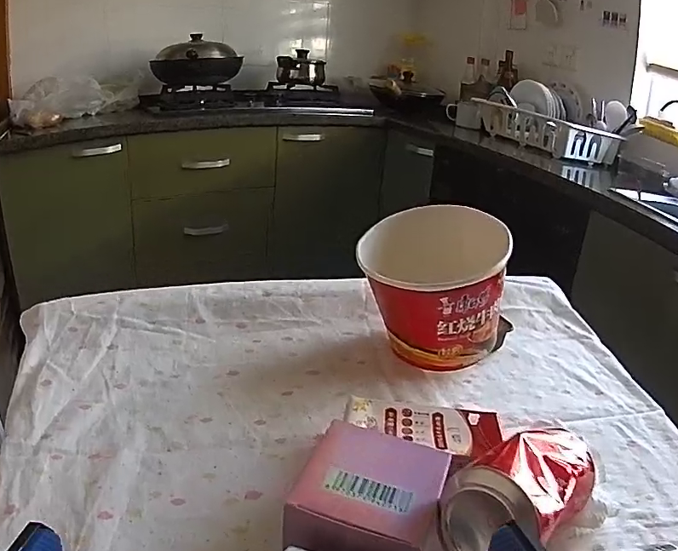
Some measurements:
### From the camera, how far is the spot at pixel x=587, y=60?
158.7 cm.

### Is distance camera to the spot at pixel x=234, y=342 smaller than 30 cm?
No.

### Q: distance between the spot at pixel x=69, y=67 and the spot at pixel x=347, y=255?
126.4 cm.

